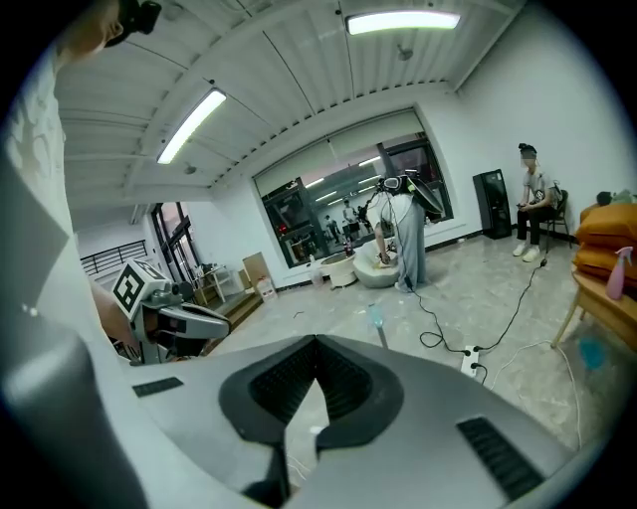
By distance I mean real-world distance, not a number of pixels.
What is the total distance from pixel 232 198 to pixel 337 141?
2.419 m

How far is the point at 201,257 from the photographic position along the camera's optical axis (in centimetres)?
367.0

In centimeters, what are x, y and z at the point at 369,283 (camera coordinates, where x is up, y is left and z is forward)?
(-24.9, -63.9, 187.6)

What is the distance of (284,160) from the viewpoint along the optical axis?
2.534m

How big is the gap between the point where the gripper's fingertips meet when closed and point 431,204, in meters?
1.497

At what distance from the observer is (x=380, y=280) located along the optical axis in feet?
5.782

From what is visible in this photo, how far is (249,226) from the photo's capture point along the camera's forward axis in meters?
2.939

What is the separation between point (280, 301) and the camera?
2641mm

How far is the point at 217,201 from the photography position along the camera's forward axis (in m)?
2.954

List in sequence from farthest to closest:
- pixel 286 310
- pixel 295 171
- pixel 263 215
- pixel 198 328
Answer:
pixel 263 215, pixel 295 171, pixel 286 310, pixel 198 328

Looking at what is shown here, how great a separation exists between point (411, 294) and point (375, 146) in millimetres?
2597

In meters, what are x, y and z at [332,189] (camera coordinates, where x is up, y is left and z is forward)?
(1.475, -0.253, 2.766)

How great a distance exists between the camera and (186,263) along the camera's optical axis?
425.4 cm

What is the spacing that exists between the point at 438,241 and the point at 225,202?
4279mm

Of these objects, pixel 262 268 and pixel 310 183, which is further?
pixel 262 268

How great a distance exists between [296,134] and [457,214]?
3.113 m

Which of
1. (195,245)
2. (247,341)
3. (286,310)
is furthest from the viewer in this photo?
(195,245)

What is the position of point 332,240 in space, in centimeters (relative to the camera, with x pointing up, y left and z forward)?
(50.6, -26.8, 309.3)

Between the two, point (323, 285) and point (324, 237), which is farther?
point (324, 237)

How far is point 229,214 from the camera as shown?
2.976 metres

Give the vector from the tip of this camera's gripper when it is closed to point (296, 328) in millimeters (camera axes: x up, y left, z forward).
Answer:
(-691, 270, 1556)

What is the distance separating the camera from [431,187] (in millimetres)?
2193

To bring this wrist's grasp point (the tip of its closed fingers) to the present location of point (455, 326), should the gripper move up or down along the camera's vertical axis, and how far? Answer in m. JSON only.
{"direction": "down", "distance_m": 0.399}

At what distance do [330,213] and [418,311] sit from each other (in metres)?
2.393

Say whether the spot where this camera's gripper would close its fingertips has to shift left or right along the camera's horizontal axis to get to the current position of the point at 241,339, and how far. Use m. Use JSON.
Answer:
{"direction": "left", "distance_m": 1.058}

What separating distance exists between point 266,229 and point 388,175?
8.268 ft
